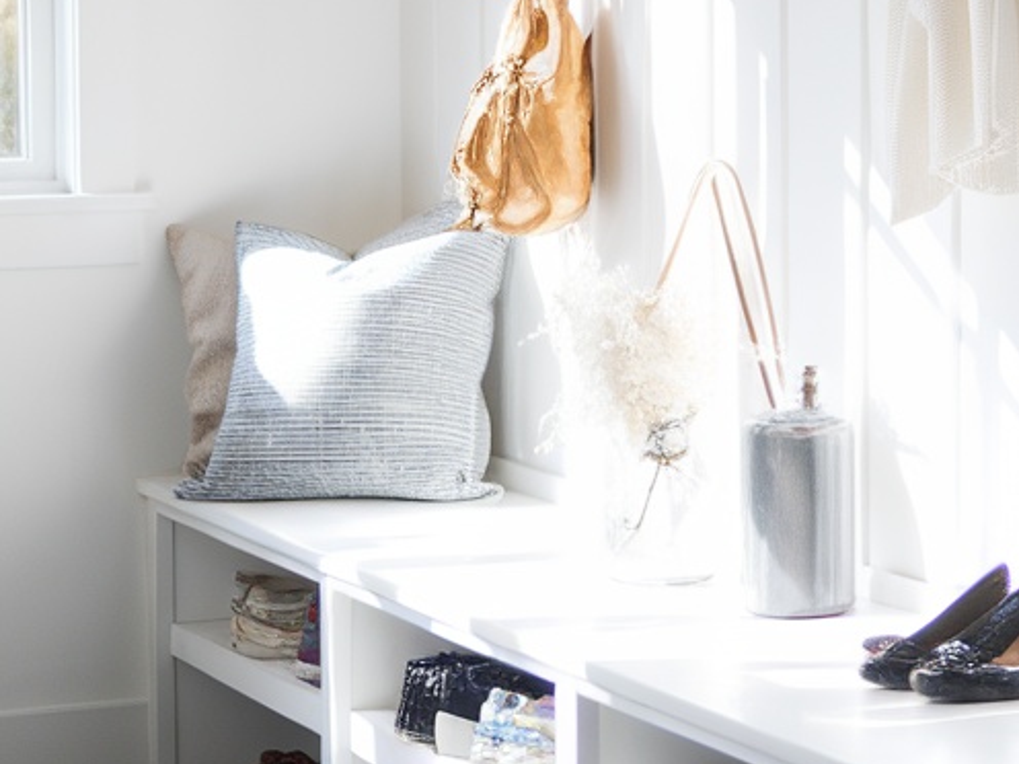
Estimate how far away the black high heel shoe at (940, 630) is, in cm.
311.3
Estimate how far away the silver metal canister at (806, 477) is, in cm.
346.1
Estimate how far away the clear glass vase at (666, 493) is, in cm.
371.7
